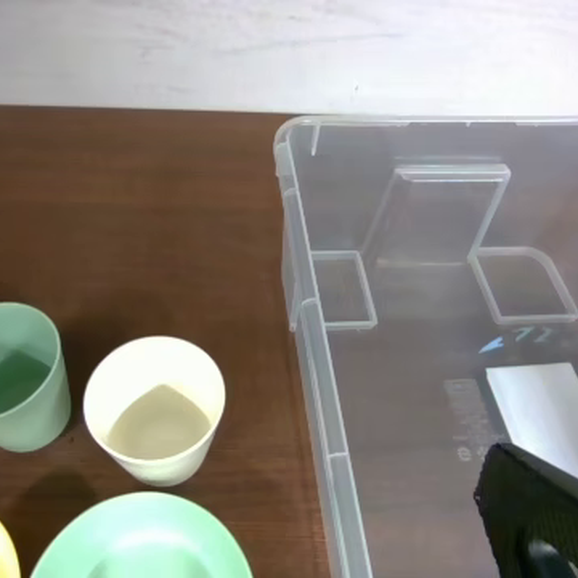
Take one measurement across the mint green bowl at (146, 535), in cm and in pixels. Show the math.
True size ≈ 9.3 cm
Edges: (58, 535), (232, 535)
Apparent size = 232 - 58 = 174 px
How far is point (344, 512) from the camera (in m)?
0.214
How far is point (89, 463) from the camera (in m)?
0.351
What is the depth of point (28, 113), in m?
0.573
